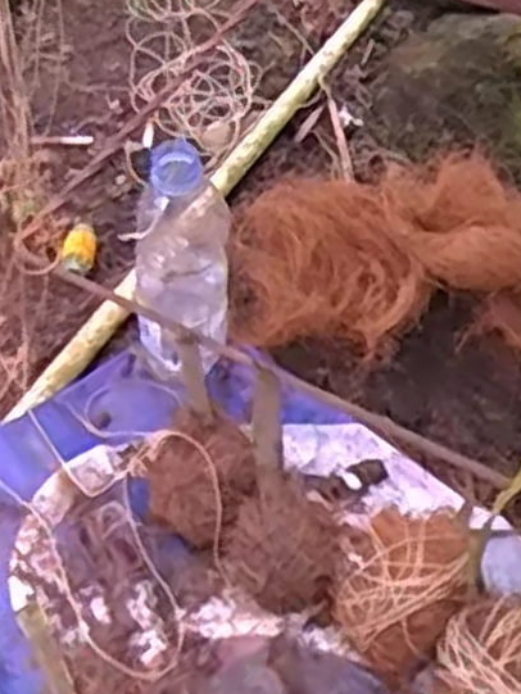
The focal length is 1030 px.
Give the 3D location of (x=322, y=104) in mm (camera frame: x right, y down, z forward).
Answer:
(62, -243, 1004)

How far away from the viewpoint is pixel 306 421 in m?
0.821

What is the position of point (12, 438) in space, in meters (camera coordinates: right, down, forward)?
(-0.176, 0.062, 0.757)

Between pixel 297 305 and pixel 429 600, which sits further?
pixel 297 305

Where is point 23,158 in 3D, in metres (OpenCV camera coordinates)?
(-0.225, -0.180, 0.969)

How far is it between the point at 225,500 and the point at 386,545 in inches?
4.29

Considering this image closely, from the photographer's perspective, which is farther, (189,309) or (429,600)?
(189,309)

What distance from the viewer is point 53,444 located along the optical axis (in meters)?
0.766

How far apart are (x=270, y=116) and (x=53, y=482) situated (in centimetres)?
42.7

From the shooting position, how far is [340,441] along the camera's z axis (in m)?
0.794

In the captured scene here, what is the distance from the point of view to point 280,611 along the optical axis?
710mm

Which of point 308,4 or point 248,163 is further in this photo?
point 308,4

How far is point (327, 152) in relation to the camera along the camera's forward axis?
3.212ft

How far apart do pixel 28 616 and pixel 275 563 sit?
0.167 meters

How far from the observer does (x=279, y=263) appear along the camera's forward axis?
0.819m

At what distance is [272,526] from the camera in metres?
0.686

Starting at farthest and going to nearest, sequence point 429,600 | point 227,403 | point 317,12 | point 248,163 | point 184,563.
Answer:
point 317,12
point 248,163
point 227,403
point 184,563
point 429,600

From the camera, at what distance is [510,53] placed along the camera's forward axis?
0.974 metres

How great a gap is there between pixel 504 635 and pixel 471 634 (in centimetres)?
2.3

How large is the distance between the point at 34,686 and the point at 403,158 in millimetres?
548

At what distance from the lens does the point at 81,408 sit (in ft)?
2.626

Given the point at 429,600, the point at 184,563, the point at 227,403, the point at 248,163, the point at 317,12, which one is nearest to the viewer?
the point at 429,600

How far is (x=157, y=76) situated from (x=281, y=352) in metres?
0.377
